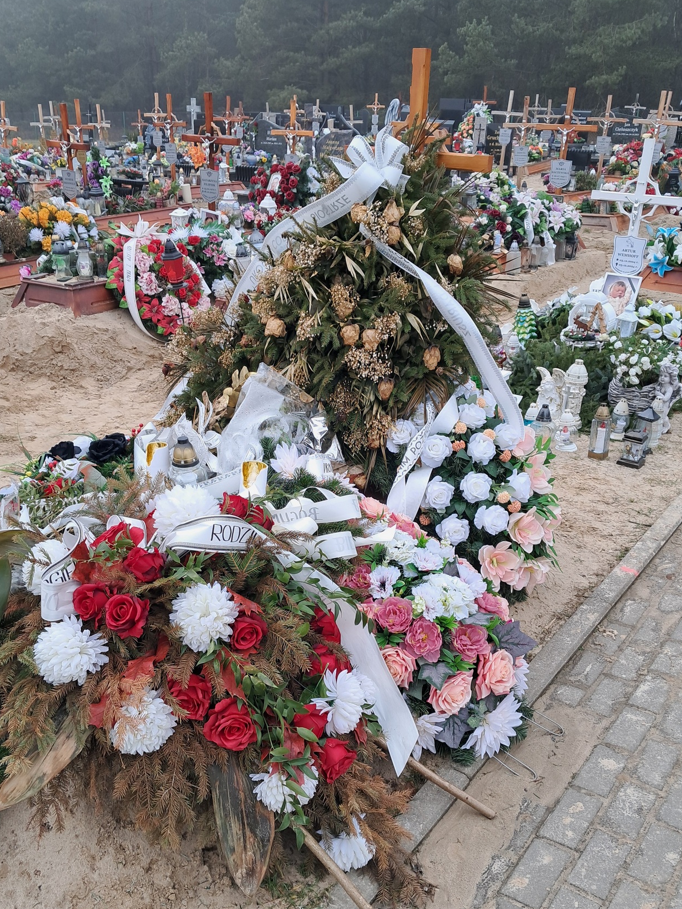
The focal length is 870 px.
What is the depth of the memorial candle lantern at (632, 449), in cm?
401.4
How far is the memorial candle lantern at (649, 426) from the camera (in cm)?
424.6
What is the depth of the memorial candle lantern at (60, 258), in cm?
676.0
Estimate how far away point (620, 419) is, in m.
4.34
